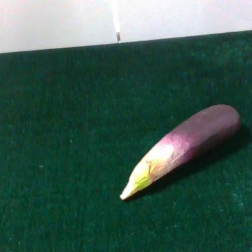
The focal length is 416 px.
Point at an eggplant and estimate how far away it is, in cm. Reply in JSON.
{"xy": [181, 147], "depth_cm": 46.7}
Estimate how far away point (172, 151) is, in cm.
46.5
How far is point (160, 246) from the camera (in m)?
0.43
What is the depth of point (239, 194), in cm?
46.4
